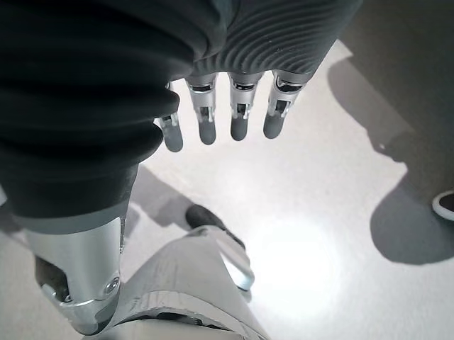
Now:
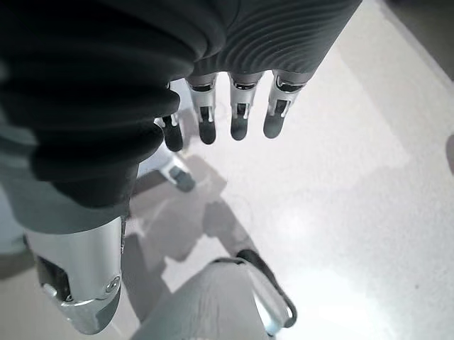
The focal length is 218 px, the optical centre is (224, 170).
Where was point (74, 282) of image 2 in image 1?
on the gripper
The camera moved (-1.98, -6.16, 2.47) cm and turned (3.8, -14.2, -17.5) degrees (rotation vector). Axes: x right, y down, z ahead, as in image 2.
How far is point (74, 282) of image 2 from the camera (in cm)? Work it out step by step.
Same point in image 1: it moves with the camera, so can't triangulate
Depth by eye ~ 6.6 cm
